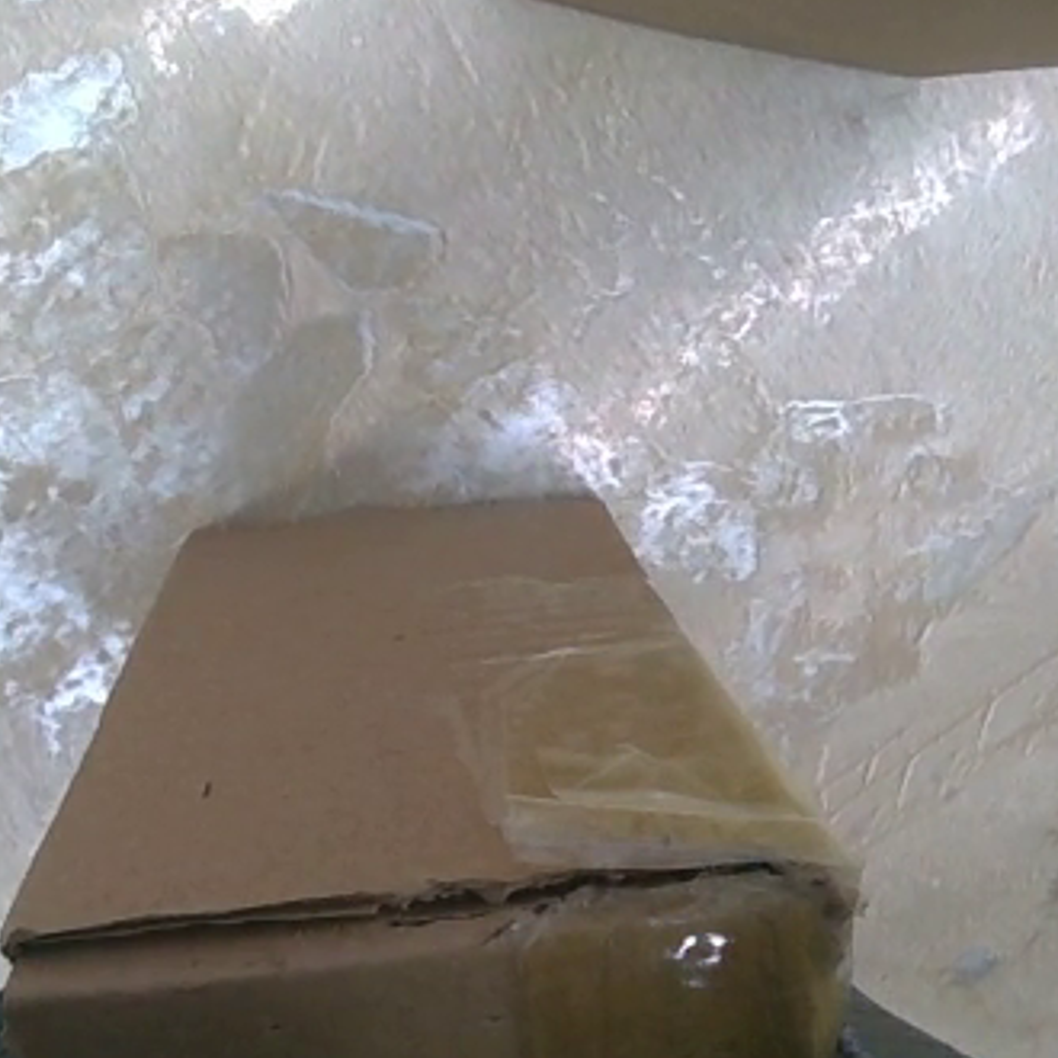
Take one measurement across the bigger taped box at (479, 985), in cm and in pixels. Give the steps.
Actual size ≈ 5.8 cm
Endpoints: (11, 985), (838, 985)
Size in pixels = 838 − 11 = 827 px
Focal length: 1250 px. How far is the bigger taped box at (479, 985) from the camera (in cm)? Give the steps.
Distance from the camera = focal length × actual size / size in pixels = 1250 × 5.8 / 827 = 8.8 cm
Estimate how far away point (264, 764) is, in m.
0.106
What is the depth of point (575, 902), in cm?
8.6
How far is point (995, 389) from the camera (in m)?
0.187
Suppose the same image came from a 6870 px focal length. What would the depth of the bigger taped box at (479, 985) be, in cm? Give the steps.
Distance from the camera = focal length × actual size / size in pixels = 6870 × 5.8 / 827 = 48.2 cm
